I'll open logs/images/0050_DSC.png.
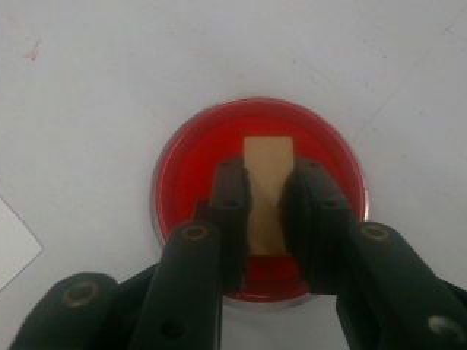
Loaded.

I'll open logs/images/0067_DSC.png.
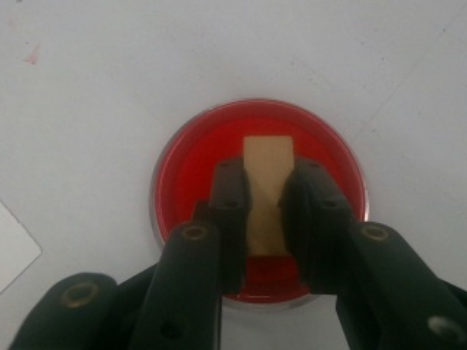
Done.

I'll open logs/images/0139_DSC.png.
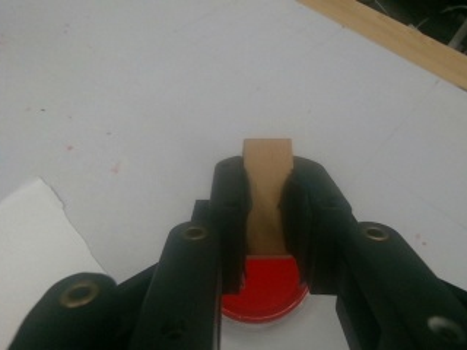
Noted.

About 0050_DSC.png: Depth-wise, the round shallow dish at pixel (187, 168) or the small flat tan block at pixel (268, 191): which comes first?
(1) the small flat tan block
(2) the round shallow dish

(1) the small flat tan block

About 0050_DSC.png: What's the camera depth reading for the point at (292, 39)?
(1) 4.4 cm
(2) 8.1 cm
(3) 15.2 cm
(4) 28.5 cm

(3) 15.2 cm

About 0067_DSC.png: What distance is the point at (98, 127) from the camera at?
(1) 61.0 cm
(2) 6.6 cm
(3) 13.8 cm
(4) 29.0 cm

(3) 13.8 cm

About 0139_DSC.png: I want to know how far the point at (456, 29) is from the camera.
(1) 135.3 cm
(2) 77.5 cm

(1) 135.3 cm

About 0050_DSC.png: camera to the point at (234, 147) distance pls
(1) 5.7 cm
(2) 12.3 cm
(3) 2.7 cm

(2) 12.3 cm

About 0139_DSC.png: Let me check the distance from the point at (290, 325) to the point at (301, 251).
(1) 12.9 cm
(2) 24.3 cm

(1) 12.9 cm

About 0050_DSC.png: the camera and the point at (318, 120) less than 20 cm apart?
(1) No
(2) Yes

(2) Yes

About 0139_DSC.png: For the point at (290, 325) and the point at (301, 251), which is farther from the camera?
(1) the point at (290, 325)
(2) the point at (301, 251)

(1) the point at (290, 325)

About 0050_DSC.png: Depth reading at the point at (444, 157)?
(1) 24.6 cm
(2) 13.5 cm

(2) 13.5 cm

